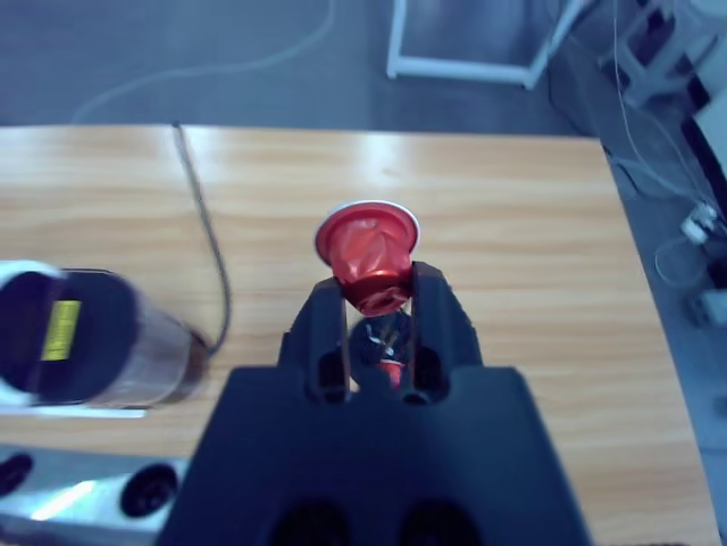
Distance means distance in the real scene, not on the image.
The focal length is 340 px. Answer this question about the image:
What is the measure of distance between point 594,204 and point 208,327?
2.000 ft

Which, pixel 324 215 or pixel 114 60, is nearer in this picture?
pixel 324 215

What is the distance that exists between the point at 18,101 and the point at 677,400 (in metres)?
2.454

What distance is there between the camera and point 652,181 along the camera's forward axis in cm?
162.2

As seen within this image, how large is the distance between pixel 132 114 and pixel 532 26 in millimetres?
1881

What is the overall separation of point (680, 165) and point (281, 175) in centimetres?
211.6

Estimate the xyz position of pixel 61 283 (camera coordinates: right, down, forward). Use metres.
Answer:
(-0.242, -0.004, 0.258)

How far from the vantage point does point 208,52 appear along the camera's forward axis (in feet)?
5.362

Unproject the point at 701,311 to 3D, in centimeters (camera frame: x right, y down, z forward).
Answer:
(136.3, 9.2, 137.0)

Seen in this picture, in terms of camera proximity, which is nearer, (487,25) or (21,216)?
(21,216)

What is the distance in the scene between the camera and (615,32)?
1.914m

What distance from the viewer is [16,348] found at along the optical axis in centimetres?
23.2

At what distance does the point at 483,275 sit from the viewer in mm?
483

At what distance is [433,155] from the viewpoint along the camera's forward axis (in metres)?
0.548

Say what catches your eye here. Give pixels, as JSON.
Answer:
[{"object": "red capsule", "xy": [366, 256]}]

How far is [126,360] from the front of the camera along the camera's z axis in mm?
245

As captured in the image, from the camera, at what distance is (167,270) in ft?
1.453

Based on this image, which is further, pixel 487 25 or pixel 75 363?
pixel 487 25
